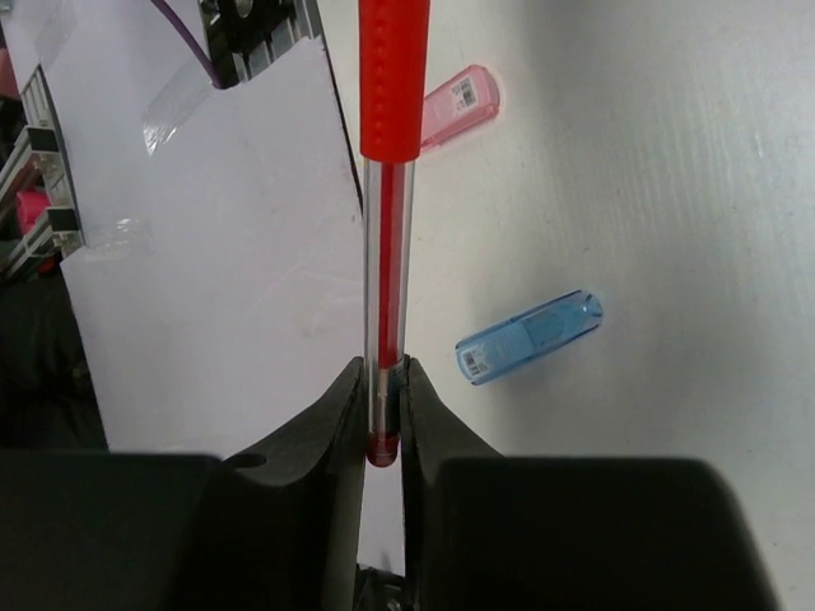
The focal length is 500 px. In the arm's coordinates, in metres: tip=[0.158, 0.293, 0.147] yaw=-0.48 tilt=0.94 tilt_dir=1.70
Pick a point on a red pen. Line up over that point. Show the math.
Red pen: at (391, 24)
Going straight down, the gripper lands at: (552, 315)
Offset right in the image ≈ 0.045 m (measured parallel to the ground, though from here the point appears left of the landing spot)
Offset up in the image ≈ 0.070 m
Image right, in the arm's axes = (cos(yaw), sin(yaw)) = (cos(-0.48), sin(-0.48)) = (0.887, -0.462)
Image up, in the arm's axes = (-sin(yaw), cos(yaw)) = (0.462, 0.887)
Move = offset right · image right + offset up · image up = 0.045 · (0.887, -0.462) + 0.070 · (0.462, 0.887) = (0.072, 0.041) m
Target = tip + move = (0.158, 0.293) + (0.072, 0.041) = (0.230, 0.334) m
Distance to move = √(0.072² + 0.041²) = 0.083 m
Already lined up (within 0.02 m)? 0.083 ≥ 0.02, so no
